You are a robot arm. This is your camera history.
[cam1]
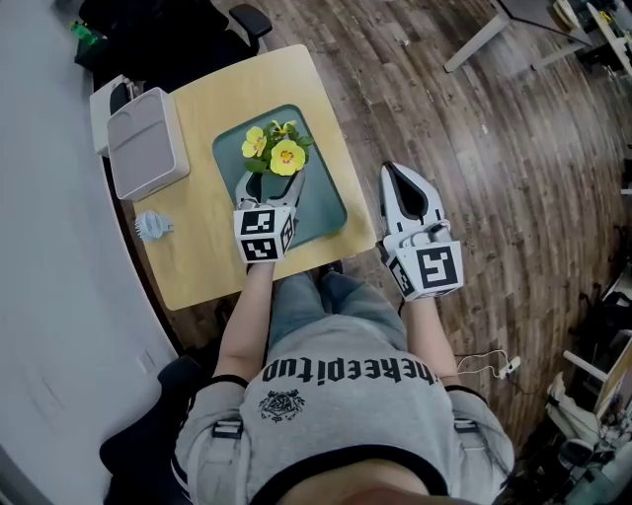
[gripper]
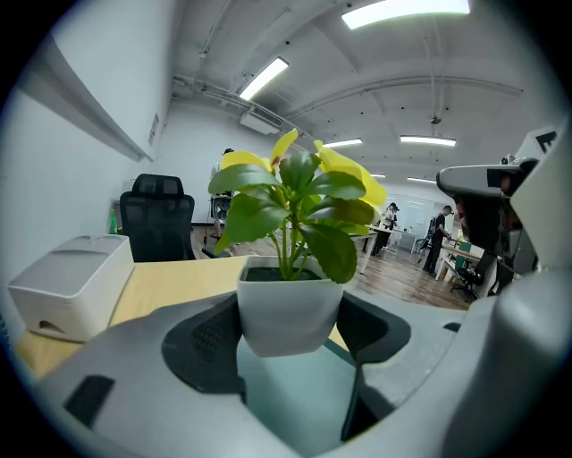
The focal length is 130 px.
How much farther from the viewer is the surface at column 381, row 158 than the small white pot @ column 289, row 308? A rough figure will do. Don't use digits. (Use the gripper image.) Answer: Five hundred four centimetres
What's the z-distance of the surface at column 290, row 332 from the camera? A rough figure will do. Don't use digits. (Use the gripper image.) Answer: Six centimetres
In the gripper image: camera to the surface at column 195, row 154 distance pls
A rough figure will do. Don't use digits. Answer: Two hundred seventy-three centimetres
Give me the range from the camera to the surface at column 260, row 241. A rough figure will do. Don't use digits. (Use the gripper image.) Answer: Three hundred four centimetres
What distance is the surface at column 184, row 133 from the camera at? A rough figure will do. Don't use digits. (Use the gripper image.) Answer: Two hundred thirty-nine centimetres
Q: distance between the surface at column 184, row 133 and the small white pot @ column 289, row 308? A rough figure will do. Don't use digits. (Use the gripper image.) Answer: Four hundred nine centimetres
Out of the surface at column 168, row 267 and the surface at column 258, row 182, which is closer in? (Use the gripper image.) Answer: The surface at column 258, row 182
